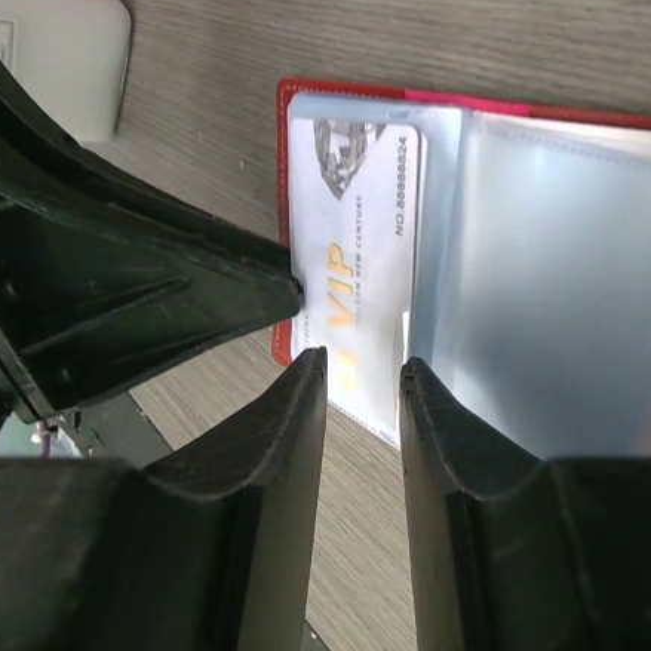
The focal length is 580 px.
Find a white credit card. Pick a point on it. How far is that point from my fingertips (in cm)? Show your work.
Where the fingertips would meet: pixel (360, 364), depth ≈ 14.9 cm
White credit card: pixel (355, 169), depth ≈ 15.9 cm
Forward = object depth - fingertip depth = 15.9 - 14.9 = 1.0 cm
Right of the fingertips ≈ -0.2 cm
Down from the fingertips ≈ -5.2 cm
Straight-line distance = √(forward² + right² + down²) = √(1.0² + (-0.2)² + (-5.2)²) = 5.3 cm
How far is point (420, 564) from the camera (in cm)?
8.8
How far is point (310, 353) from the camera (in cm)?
14.1
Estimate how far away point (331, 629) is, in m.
0.23
